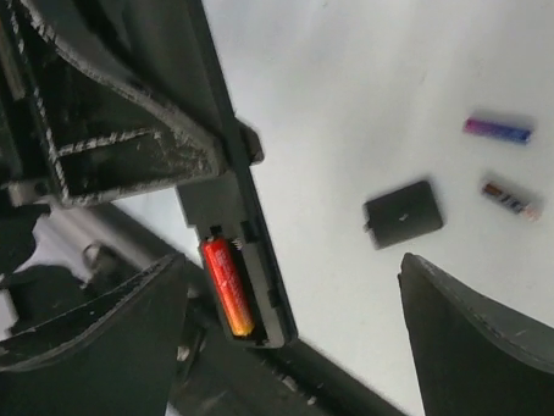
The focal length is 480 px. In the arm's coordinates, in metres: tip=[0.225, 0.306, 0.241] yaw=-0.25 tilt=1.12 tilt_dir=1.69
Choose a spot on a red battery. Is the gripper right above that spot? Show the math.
Red battery: pixel (216, 250)
Spot straight below the gripper: (491, 259)
Error right in the picture ≈ -0.049 m
Error up in the picture ≈ 0.004 m
Picture right, in the arm's axes = (cos(yaw), sin(yaw)) = (cos(-0.25), sin(-0.25)) = (0.969, -0.247)
Picture up, in the arm's axes = (-sin(yaw), cos(yaw)) = (0.247, 0.969)
Move = error right × picture right + error up × picture up = -0.049 × (0.969, -0.247) + 0.004 × (0.247, 0.969) = (-0.046, 0.016) m
Goal = tip + move = (0.225, 0.306) + (-0.046, 0.016) = (0.179, 0.322) m
Distance to move = √((-0.046)² + 0.016²) = 0.049 m
Lined up (within 0.02 m)? 0.049 ≥ 0.02, so no
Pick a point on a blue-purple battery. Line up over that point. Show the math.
Blue-purple battery: pixel (475, 126)
Spot straight below the gripper: (491, 259)
Error right in the picture ≈ -0.002 m
Error up in the picture ≈ 0.090 m
Picture right, in the arm's axes = (cos(yaw), sin(yaw)) = (cos(-0.25), sin(-0.25)) = (0.969, -0.247)
Picture up, in the arm's axes = (-sin(yaw), cos(yaw)) = (0.247, 0.969)
Move = error right × picture right + error up × picture up = -0.002 × (0.969, -0.247) + 0.090 × (0.247, 0.969) = (0.020, 0.088) m
Goal = tip + move = (0.225, 0.306) + (0.020, 0.088) = (0.245, 0.394) m
Distance to move = √(0.020² + 0.088²) = 0.090 m
Already lined up (within 0.02 m)? 0.090 ≥ 0.02, so no
